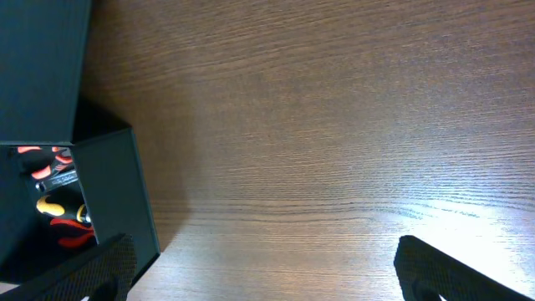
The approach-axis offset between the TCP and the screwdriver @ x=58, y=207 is 0.209 metres.
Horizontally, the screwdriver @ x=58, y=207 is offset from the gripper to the left.
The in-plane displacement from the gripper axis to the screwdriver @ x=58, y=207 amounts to 0.266 metres to the left and 0.140 metres down.
